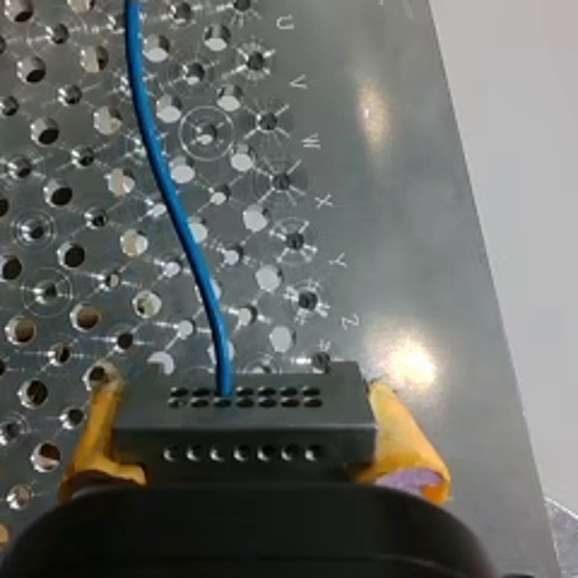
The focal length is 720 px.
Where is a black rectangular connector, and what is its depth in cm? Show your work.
Pixel: (290, 429)
Endpoints: (113, 441), (372, 417)
Size in pixels = √((372 - 113)² + (441 - 417)²) = 260 px
Actual size ≈ 4.0 cm
Distance from the camera = focal length · actual size / size in pixels = 720 · 4.0 / 260 = 11.1 cm
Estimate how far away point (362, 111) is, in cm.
23.8
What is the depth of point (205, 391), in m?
0.118
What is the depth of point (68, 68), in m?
0.231
